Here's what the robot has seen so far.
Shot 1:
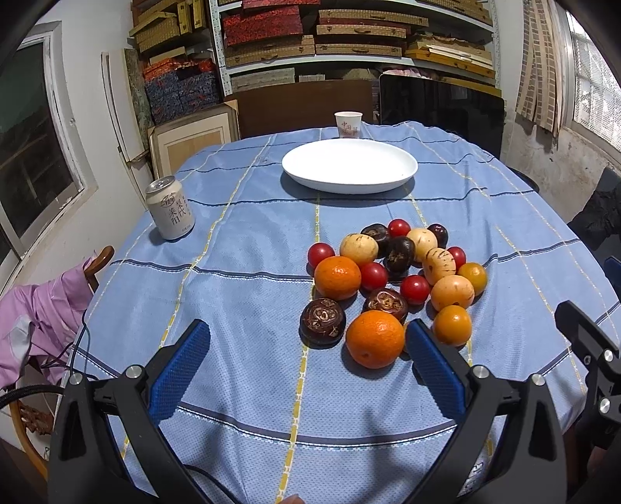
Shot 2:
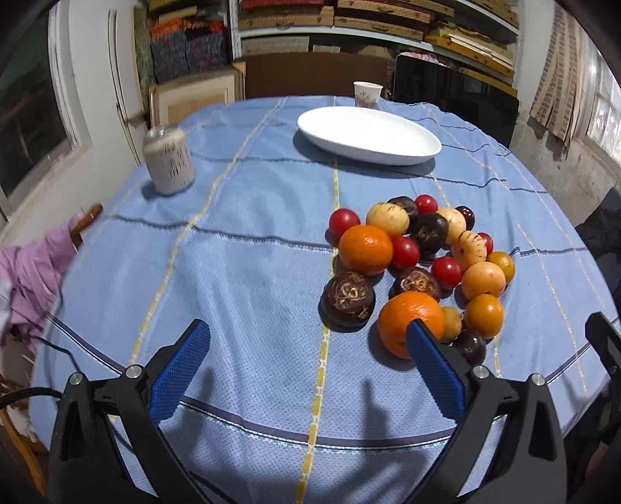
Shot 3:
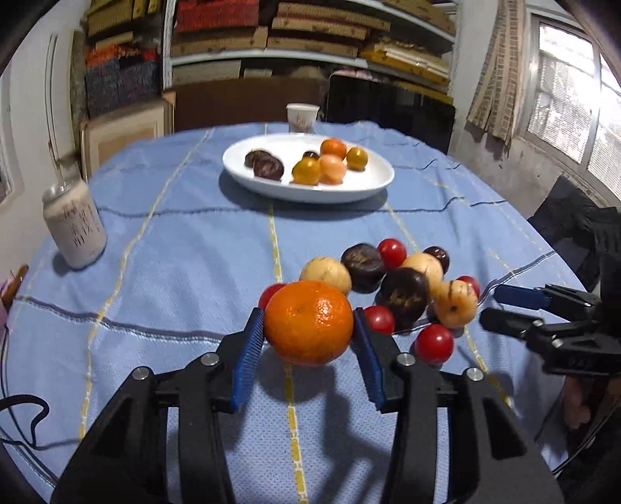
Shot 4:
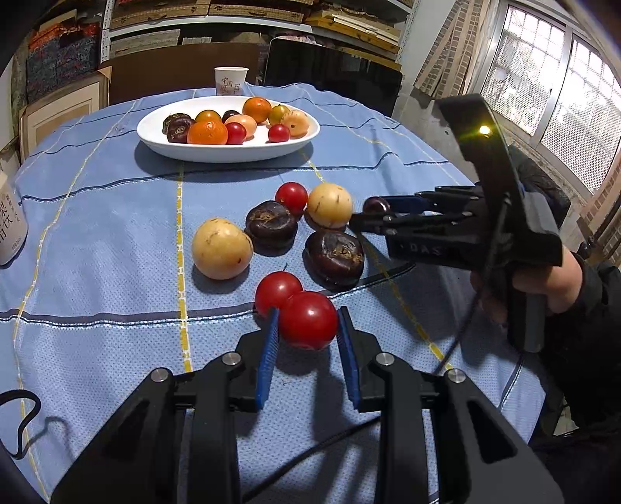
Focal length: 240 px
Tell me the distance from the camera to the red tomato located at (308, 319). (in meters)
The red tomato located at (308, 319) sits about 0.104 metres away.
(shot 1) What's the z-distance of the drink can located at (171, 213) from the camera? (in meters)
I'd estimate 0.310 metres.
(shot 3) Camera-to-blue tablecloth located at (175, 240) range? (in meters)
That's 0.221 metres.
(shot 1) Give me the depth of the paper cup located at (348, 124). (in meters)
Estimated at 0.535 metres.
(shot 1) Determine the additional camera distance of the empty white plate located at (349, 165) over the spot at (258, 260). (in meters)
About 0.170 metres.
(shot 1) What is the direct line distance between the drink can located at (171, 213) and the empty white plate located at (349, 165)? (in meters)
approx 0.346 metres
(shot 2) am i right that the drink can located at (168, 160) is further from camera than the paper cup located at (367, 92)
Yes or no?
no
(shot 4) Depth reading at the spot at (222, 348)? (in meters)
I'd estimate 0.125 metres.
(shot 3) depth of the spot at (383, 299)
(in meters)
Roughly 0.180 metres from the viewpoint.
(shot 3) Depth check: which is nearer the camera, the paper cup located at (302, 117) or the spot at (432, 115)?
the paper cup located at (302, 117)
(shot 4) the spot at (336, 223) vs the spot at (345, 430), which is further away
Farther: the spot at (336, 223)
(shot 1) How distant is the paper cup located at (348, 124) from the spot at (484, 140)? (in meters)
They're about 1.425 metres apart.
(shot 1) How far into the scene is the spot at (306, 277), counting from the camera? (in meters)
Looks like 0.262 metres.
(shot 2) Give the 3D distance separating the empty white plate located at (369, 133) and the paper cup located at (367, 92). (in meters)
Just about 0.166 metres.
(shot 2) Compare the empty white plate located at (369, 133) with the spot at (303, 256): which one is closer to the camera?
It's the spot at (303, 256).
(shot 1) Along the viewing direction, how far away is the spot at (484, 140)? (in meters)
Estimated at 1.197 metres.
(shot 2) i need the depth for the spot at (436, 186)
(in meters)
Around 0.305 metres.
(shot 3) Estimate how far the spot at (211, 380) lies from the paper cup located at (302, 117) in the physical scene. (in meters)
Around 0.516 metres.
